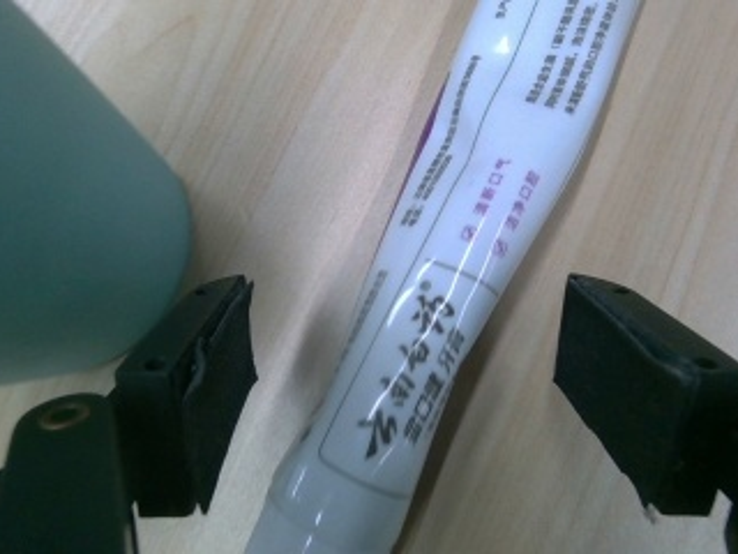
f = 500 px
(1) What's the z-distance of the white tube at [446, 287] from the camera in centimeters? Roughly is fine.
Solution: The estimated depth of the white tube at [446, 287] from the camera is 10 cm.
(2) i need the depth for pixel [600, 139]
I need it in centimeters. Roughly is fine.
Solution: The range from the camera to pixel [600, 139] is 13 cm.
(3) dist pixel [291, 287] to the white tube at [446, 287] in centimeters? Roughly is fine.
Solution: The distance from pixel [291, 287] to the white tube at [446, 287] is 5 cm.
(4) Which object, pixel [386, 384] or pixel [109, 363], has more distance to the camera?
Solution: Measured from the camera, the farther of pixel [386, 384] and pixel [109, 363] is pixel [109, 363].
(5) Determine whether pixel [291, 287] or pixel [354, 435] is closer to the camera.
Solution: Between pixel [354, 435] and pixel [291, 287], the nearer to the camera turns out to be pixel [354, 435].
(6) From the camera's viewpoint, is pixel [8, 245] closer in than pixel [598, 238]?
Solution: yep
